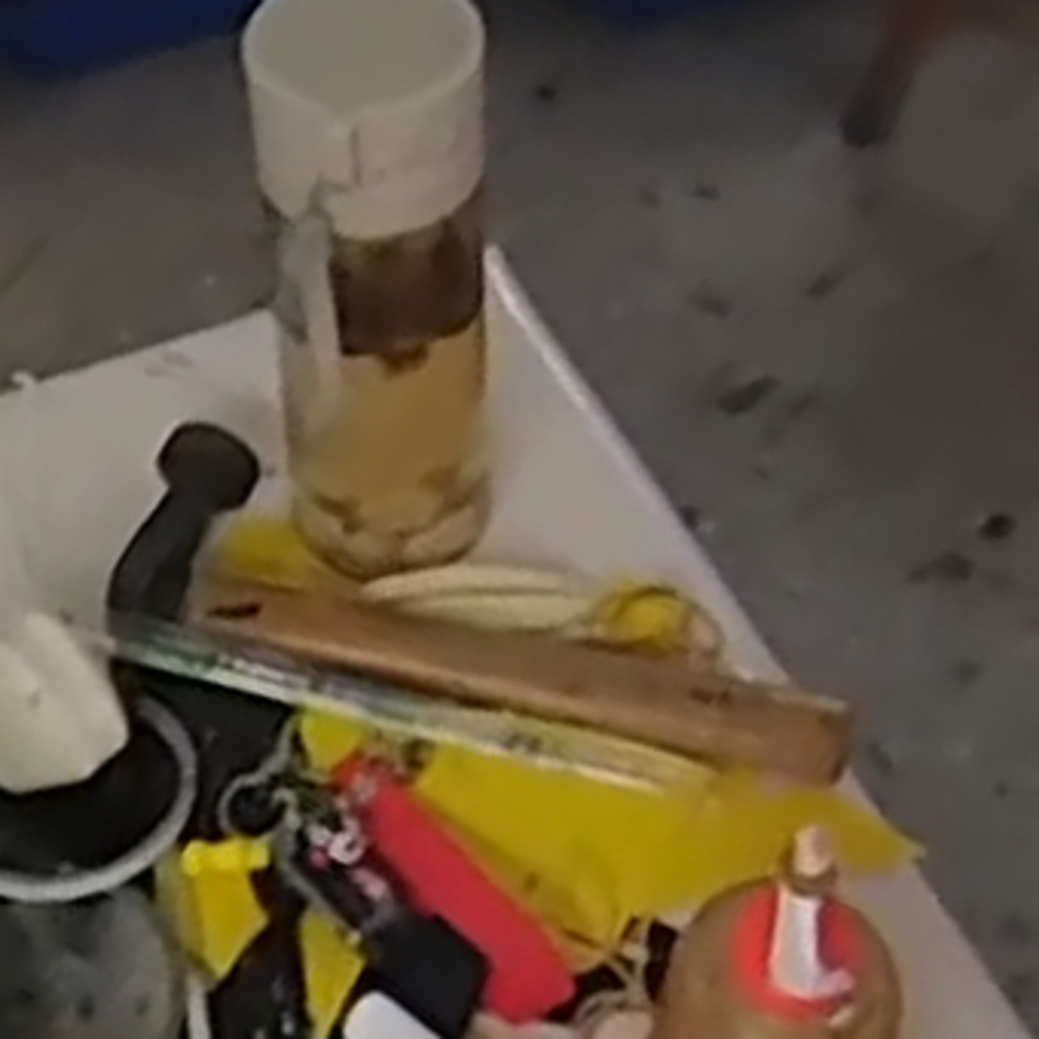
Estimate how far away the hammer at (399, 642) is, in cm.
70.2
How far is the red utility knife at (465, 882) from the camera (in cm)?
63.7
